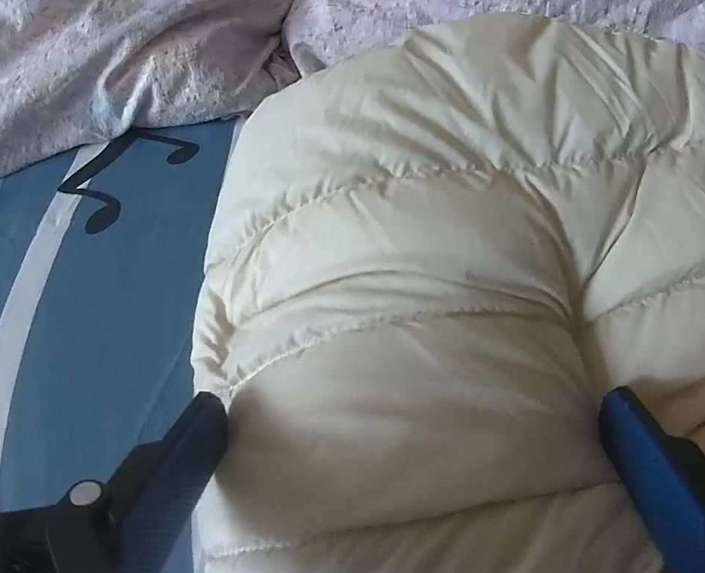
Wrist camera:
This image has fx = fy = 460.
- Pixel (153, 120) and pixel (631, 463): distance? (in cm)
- 32.8 centimeters
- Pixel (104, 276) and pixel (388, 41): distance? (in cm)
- 22.3 centimeters
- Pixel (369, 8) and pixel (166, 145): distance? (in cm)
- 16.5 centimeters
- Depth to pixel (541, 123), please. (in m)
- 0.113 meters
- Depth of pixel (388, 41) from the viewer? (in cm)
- 26.8 centimeters
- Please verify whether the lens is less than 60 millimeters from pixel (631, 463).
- no
